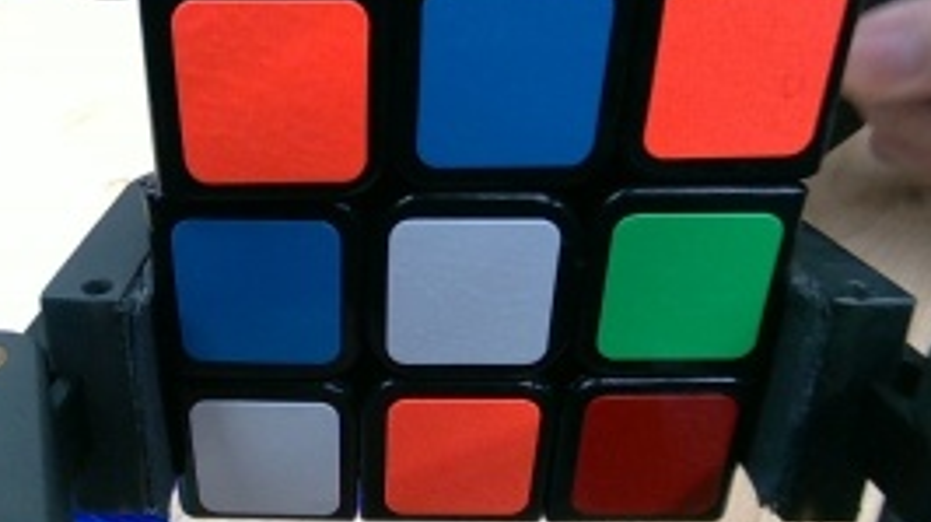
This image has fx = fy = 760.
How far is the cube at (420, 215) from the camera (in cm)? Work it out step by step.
True span ≈ 6.3 cm
Edge pixels: (152, 215), (799, 215)
Span in the image = 799 - 152 = 647 px
Depth = focal length * true span / span in the image = 760 * 6.3 / 647 = 7.4 cm
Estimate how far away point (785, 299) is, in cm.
7.7
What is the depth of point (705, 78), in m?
0.069
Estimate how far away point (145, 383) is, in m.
0.075
